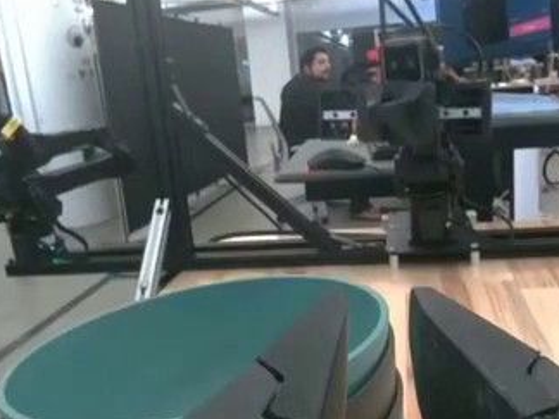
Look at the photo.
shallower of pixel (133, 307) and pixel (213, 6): pixel (133, 307)
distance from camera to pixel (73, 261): 34.4 inches
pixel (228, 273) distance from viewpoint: 31.1 inches
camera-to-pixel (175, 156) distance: 31.0 inches
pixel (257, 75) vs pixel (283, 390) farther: pixel (257, 75)
